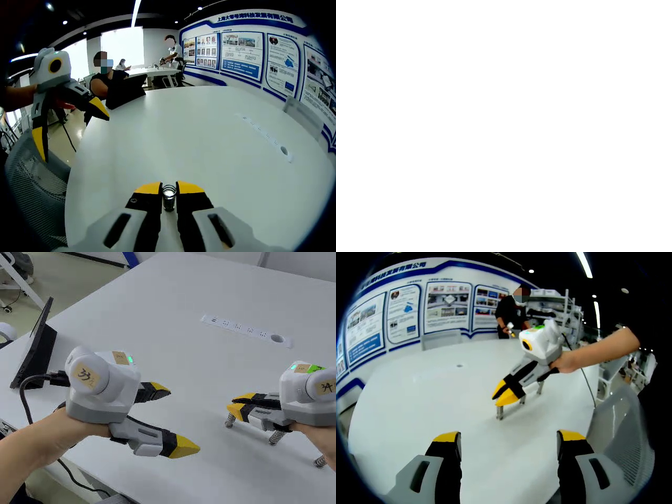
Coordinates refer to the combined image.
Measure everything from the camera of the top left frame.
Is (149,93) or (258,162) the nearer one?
(258,162)

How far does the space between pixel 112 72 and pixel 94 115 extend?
91.3 centimetres

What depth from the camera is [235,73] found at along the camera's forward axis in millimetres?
1884

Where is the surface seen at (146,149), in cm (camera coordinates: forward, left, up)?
(24.8, 5.4, -4.5)

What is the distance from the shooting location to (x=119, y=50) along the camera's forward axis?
308.6 centimetres

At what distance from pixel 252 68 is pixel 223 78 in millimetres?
902

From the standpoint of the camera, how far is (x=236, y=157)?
0.709 feet

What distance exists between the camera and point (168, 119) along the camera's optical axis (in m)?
0.360

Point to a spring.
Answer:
[168, 199]

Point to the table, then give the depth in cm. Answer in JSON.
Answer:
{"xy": [210, 136], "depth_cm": 28.2}

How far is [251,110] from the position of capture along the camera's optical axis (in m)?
0.434

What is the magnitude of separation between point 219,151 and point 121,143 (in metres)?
0.241

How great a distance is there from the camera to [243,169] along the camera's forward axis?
0.188 m

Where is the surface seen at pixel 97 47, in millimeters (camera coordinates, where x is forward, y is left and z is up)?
(2667, 2757, 3138)

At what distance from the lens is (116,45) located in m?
2.915

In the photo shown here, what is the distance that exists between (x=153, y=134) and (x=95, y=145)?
16.7 cm

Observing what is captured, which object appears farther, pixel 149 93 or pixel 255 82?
pixel 255 82

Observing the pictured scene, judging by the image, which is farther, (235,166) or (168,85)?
(168,85)

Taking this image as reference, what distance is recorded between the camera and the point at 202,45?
8.189ft
